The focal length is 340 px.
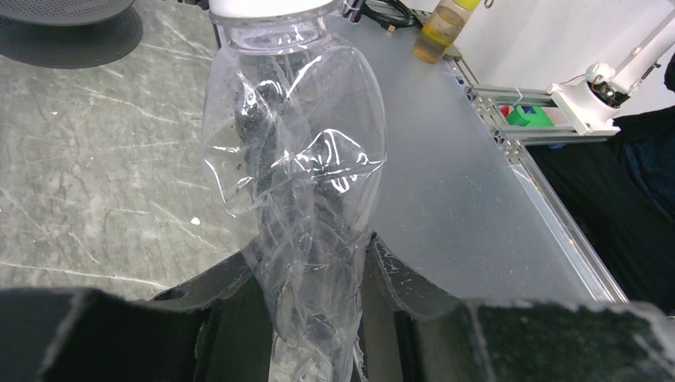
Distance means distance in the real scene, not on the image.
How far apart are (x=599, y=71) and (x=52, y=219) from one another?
40.53 inches

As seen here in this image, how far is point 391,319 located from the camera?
0.06 m

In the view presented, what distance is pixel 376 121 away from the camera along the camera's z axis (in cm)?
10.1

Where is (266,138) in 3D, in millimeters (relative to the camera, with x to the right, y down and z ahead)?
(-18, -14, 86)

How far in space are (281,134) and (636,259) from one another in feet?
3.18

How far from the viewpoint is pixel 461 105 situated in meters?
0.73

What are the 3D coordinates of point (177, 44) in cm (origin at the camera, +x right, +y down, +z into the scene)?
(-25.1, -23.6, 54.0)

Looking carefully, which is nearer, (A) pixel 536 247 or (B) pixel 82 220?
(B) pixel 82 220

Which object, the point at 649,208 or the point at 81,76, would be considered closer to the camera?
the point at 81,76

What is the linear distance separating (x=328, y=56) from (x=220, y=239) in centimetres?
35.3

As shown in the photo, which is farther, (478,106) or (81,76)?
(478,106)

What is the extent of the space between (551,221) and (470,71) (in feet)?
1.32

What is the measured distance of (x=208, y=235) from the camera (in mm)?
398

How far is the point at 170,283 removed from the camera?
0.36m

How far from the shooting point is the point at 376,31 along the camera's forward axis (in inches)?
30.24

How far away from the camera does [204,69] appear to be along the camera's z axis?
0.53 meters

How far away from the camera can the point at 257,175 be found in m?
0.09

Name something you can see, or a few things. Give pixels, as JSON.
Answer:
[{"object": "crumpled clear bottle", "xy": [294, 159]}]
